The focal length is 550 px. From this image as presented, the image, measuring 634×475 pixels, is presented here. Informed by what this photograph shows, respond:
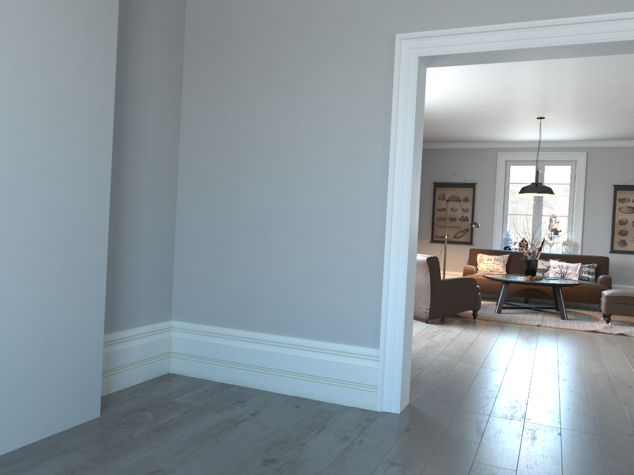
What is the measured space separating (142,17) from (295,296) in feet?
6.55

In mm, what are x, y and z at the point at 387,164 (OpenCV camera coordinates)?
(418, -411, 3236)

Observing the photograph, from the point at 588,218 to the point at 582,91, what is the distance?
3750 millimetres

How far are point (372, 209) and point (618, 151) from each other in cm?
759

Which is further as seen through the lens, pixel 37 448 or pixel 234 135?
pixel 234 135

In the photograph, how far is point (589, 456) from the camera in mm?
2697

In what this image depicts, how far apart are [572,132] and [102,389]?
26.0 feet

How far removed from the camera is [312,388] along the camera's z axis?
133 inches

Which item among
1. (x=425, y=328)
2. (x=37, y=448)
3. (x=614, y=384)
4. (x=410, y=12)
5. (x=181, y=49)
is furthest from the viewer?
(x=425, y=328)

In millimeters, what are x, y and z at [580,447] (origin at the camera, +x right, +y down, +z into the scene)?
(1345, 1091, 2803)

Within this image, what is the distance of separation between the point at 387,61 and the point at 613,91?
4.14 meters

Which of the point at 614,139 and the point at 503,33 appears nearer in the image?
the point at 503,33

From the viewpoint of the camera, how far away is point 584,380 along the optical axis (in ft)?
13.6

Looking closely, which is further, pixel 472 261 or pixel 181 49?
pixel 472 261

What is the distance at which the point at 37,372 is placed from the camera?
8.30 feet

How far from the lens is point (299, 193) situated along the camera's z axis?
3.46 meters

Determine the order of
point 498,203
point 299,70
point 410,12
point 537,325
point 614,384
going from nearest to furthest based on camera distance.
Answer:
point 410,12 → point 299,70 → point 614,384 → point 537,325 → point 498,203

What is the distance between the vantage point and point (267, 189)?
3552 mm

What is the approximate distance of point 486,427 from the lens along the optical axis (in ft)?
9.96

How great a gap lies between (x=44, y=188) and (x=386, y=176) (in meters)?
1.82

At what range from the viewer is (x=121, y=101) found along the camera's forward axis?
3.31 metres

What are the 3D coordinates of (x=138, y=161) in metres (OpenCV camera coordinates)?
(-1.13, -0.46, 3.47)

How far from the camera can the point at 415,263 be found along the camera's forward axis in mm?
3348
